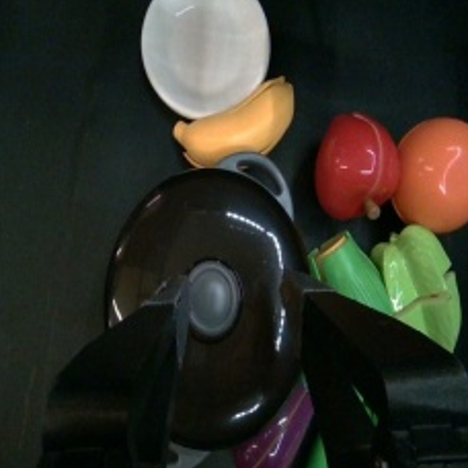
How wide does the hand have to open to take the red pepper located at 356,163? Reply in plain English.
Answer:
Edge to edge, the red pepper located at 356,163 spans 53 millimetres.
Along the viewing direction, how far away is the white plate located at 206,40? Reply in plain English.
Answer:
The z-distance from the camera to the white plate located at 206,40 is 253 millimetres.
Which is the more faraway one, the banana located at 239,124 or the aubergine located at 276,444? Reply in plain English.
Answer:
In terms of distance to the camera, between the banana located at 239,124 and the aubergine located at 276,444 the larger belongs to the banana.
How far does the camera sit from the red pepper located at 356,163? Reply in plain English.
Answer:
From the lens, the red pepper located at 356,163 is about 204 millimetres away.
